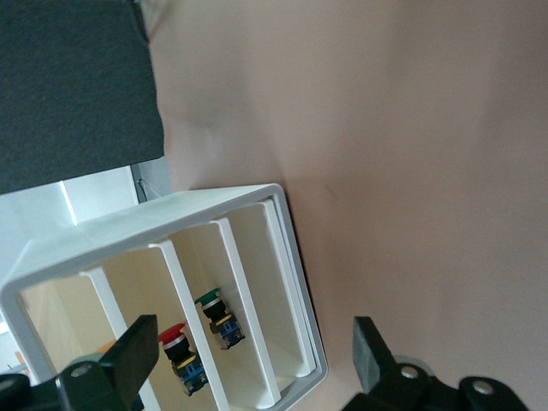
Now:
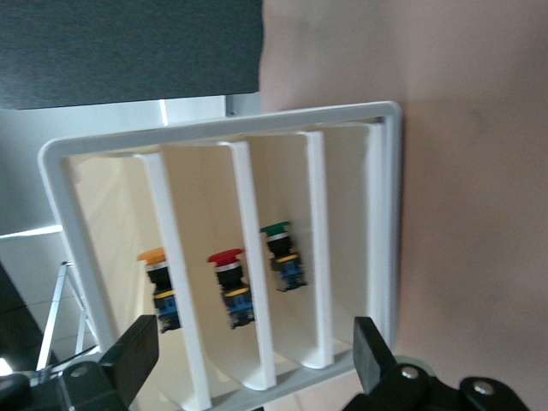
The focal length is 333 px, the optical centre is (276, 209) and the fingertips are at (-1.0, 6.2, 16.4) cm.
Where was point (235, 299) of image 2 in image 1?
[187, 368]
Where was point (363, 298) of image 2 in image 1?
[293, 335]
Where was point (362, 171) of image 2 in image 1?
[267, 236]
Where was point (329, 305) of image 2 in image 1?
[266, 349]
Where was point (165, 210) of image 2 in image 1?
[113, 310]
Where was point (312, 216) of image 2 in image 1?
[235, 279]
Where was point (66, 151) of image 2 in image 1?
[19, 287]
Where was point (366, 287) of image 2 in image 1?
[293, 325]
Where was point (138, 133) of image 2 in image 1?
[80, 256]
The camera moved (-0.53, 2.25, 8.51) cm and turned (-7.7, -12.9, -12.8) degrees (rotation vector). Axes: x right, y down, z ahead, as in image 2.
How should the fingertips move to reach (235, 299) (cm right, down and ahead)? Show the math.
Match in image 1: (187, 368)
Lens distortion: small
With the camera's turn undone = (187, 368) rotated by (7.7, 12.9, 12.8) degrees = (241, 298)
Shift in x = 241 - 235 = 6 px, too small to triangulate
Estimated depth ≈ 33.7 cm
Right of the camera = (x - centre x) · depth / focal length = (235 - 276) · 33.7 / 333 = -4.1 cm
Down from the camera = (y - centre y) · depth / focal length = (299 - 209) · 33.7 / 333 = 9.1 cm
From the fingertips = (right, down, depth) - fingertips = (-4.1, 9.1, 33.7) - (-1.0, 6.2, 16.4) = (-3.1, 2.9, 17.3) cm
Is that point where the fingertips would close? no
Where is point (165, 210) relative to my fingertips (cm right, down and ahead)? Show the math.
Match in image 1: (113, 310)
Lens distortion: small, but the point shifts too little to triangulate reliably
Estimated depth ≈ 24.8 cm
Right of the camera = (x - centre x) · depth / focal length = (165 - 276) · 24.8 / 333 = -8.3 cm
Down from the camera = (y - centre y) · depth / focal length = (210 - 209) · 24.8 / 333 = 0.1 cm
From the fingertips = (right, down, depth) - fingertips = (-8.3, 0.1, 24.8) - (-1.0, 6.2, 16.4) = (-7.3, -6.1, 8.4) cm
Is that point where the fingertips would close? no
